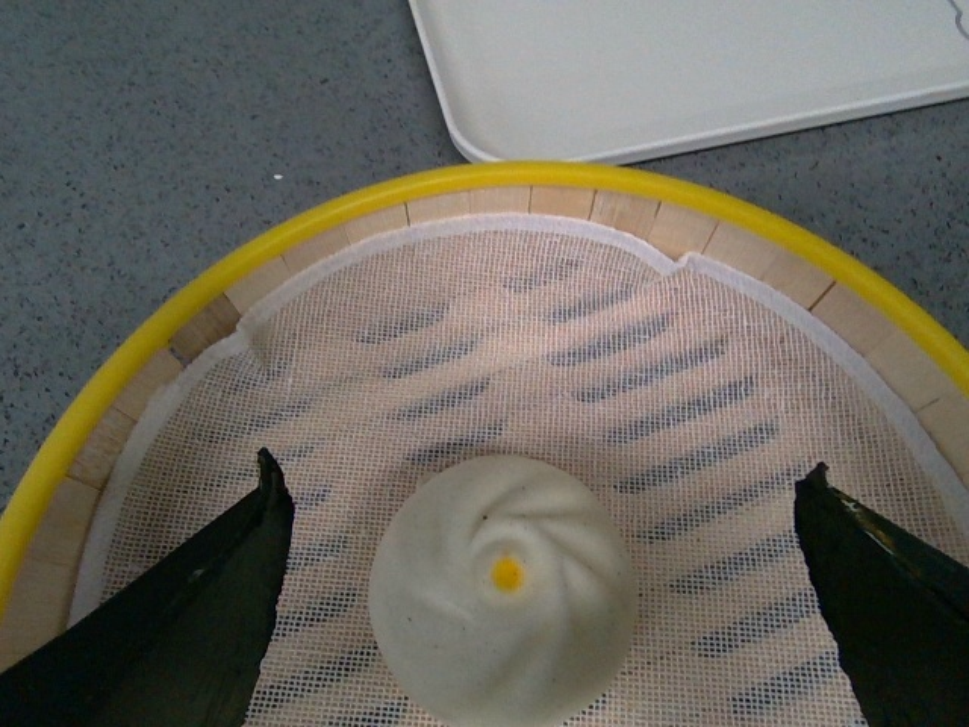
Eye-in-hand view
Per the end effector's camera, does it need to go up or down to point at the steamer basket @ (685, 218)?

up

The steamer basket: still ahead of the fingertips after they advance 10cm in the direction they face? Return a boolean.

false

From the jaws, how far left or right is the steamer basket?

4.4cm right

